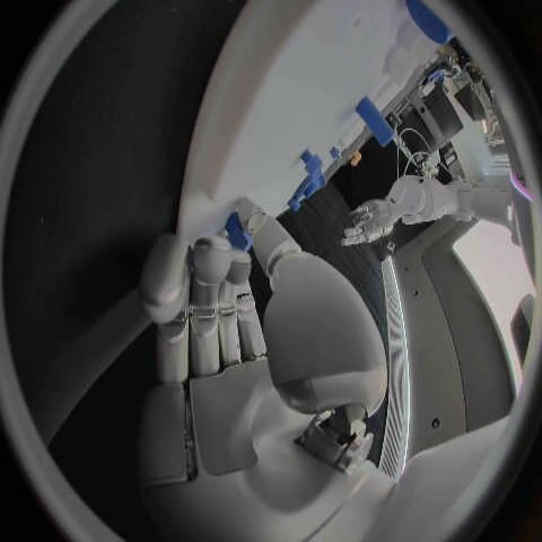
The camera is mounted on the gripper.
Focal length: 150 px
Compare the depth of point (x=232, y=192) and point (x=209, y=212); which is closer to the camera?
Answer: point (x=232, y=192)
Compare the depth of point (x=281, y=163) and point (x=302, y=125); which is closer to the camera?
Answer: point (x=302, y=125)
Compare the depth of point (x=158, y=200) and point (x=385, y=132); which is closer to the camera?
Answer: point (x=158, y=200)
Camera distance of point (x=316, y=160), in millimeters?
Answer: 98
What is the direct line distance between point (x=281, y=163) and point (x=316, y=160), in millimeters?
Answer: 28
